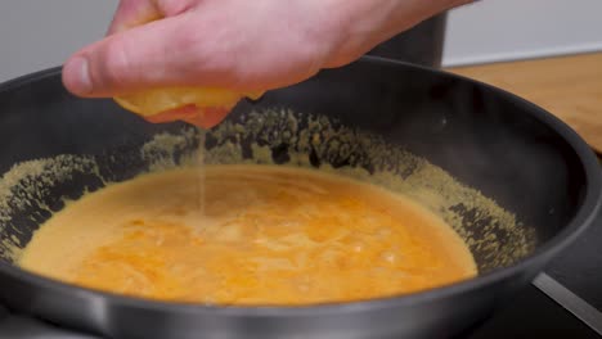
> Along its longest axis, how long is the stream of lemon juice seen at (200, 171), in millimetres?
Roughly 47mm.
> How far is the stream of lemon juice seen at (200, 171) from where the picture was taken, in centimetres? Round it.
Roughly 55cm.
